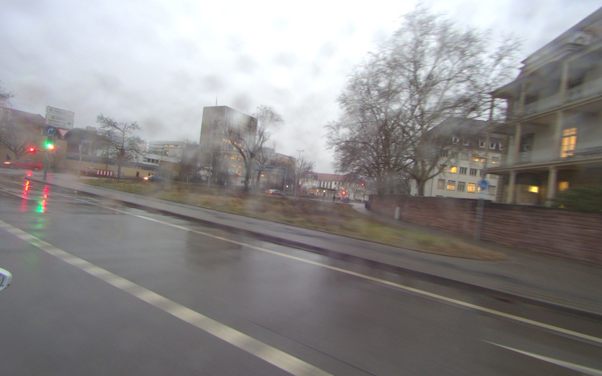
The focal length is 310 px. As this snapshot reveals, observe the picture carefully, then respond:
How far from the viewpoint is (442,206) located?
854 inches

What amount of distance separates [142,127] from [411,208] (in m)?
24.0

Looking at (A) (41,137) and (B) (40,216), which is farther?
(A) (41,137)

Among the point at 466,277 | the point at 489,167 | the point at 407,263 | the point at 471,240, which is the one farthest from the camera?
the point at 489,167

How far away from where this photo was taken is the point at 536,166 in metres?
26.5

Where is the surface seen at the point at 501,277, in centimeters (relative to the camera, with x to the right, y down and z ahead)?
(532, 208, 827)

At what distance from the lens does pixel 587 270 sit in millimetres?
11311

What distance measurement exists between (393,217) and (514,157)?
12.3m

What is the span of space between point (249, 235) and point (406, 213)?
813 inches

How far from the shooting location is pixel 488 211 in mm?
17531

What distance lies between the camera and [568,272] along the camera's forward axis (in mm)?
10376

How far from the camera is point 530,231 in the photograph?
1517 centimetres

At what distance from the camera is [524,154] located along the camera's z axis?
28314mm

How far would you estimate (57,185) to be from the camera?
19.8 meters

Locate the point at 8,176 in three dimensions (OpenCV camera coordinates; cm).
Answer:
(-2056, -136, 2167)

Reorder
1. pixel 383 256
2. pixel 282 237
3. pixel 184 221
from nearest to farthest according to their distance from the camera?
pixel 383 256 < pixel 282 237 < pixel 184 221

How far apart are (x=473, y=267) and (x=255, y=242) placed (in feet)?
21.6

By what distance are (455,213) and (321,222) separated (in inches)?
413

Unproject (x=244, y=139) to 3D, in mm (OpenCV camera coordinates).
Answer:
(-6933, -6600, 37050)

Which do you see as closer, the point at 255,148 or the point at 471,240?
the point at 471,240

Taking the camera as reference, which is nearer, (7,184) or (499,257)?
(499,257)

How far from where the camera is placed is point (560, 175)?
27289 mm

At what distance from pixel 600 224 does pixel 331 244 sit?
11517 mm
